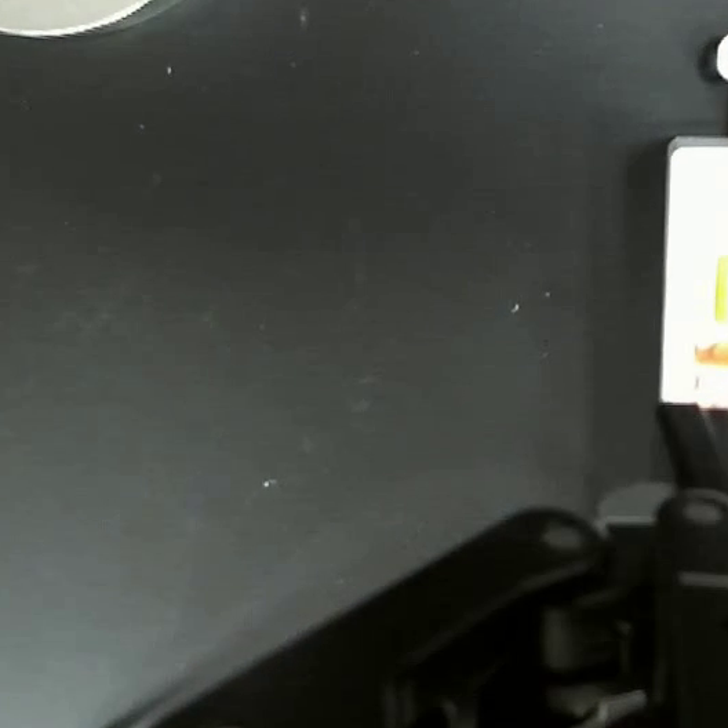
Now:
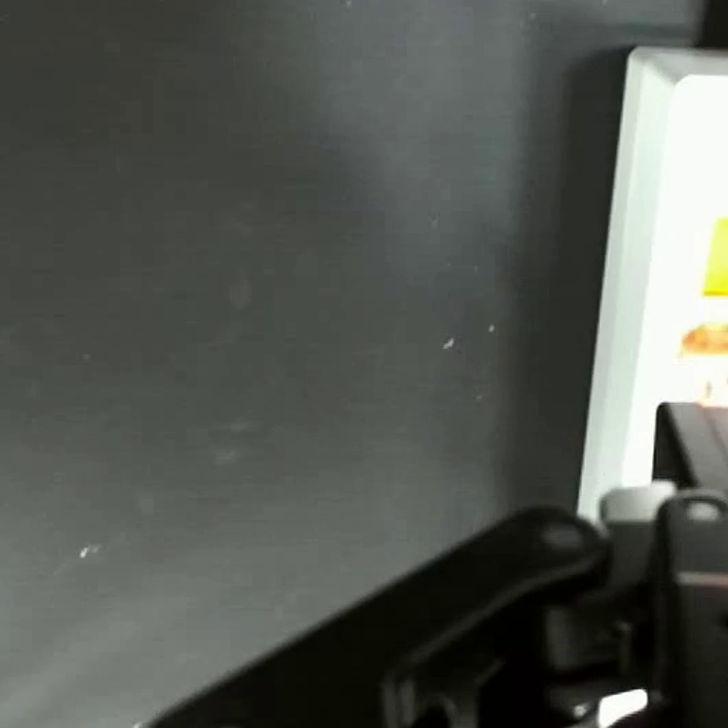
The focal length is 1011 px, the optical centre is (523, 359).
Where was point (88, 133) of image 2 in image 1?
[255, 163]
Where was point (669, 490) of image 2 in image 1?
on the gripper
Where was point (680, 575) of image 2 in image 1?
on the gripper
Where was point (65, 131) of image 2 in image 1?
[241, 164]
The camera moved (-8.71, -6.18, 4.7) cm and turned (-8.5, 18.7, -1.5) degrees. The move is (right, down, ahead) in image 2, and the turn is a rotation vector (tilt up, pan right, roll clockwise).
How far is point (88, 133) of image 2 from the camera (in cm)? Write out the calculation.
Same point in image 1: (255, 163)
Lens distortion: small
Without the rotation = (255, 163) rotated by (8.5, -18.7, 1.5) degrees = (-163, -60)
Shift in x = -163 − 88 = -251 px
Pixels from centre = -163 − 523 = -686 px
Depth = (focal length × move right − pixels from centre × move ahead) ÷ shift = (1011 × (-8.71) − (-686) × 4.7) ÷ (-251) = (-8805.81 − (-3224.2)) ÷ (-251) = -5581.61 ÷ (-251) = 22.2 cm
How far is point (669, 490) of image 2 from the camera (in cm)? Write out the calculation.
Same point in image 1: it moves with the camera, so can't triangulate
Estimated depth ≈ 14.7 cm
